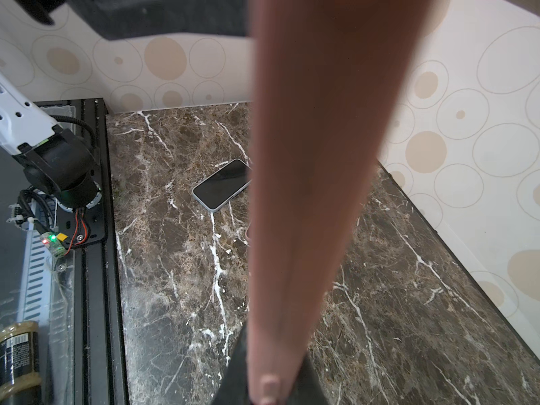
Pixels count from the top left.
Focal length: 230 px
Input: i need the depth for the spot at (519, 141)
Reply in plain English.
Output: Seen from the camera, the spot at (519, 141) lies at a depth of 44.9 centimetres.
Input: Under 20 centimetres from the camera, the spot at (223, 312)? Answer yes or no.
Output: no
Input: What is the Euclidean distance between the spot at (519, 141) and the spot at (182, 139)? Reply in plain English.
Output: The segment joining the spot at (519, 141) and the spot at (182, 139) has a length of 74.0 centimetres.
